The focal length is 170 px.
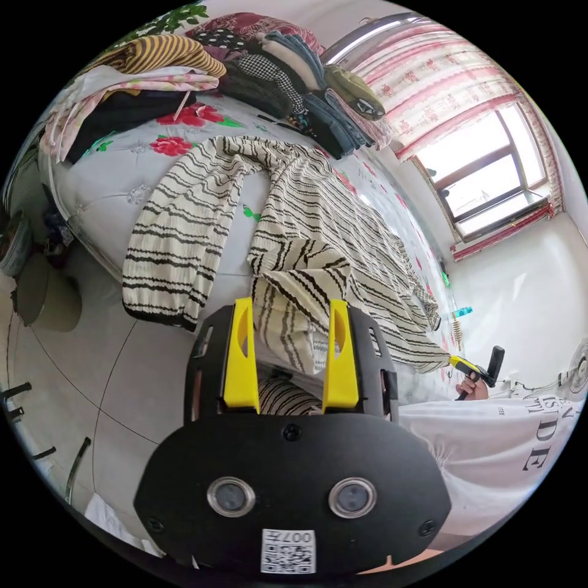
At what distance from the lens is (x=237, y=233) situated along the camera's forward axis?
232 mm

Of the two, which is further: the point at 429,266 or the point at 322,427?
the point at 429,266

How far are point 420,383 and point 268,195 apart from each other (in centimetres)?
70.3

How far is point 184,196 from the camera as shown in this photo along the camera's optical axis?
17.7 centimetres

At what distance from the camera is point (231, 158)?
0.28 meters

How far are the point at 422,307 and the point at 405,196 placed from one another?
1.84 m

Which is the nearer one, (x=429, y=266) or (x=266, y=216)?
(x=266, y=216)

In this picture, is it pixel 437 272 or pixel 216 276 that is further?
pixel 437 272

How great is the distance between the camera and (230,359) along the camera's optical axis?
74 millimetres

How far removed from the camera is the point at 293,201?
0.34 m

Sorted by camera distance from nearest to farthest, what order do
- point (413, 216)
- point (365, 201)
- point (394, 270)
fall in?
1. point (394, 270)
2. point (365, 201)
3. point (413, 216)

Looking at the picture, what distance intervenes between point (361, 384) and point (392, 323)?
392 mm

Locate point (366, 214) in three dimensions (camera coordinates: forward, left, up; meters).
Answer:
(0.479, -0.220, 0.264)

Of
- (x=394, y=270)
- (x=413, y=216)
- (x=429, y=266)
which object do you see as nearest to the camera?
(x=394, y=270)

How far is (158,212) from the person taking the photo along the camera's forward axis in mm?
156

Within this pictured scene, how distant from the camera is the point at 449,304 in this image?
61.94 inches

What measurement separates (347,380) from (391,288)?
422 millimetres

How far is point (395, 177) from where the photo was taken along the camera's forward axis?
1592 mm

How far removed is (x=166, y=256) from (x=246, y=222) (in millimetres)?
132

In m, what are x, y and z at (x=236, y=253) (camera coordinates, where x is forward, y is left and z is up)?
(0.222, 0.082, 0.061)

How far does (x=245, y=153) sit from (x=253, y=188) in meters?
0.11

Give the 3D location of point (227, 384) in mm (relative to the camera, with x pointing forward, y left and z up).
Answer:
(64, 29, -37)

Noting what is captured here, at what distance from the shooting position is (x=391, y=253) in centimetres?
54.2
